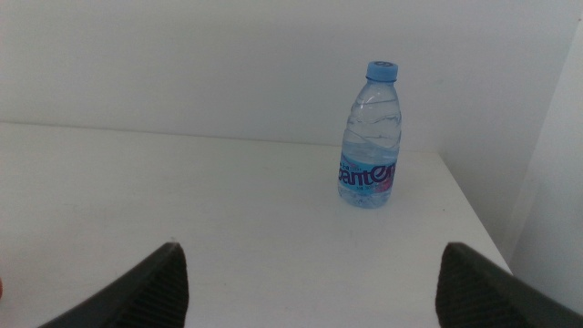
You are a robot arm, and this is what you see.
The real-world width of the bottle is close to 2.4 inches.
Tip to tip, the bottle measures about 6.6 inches.
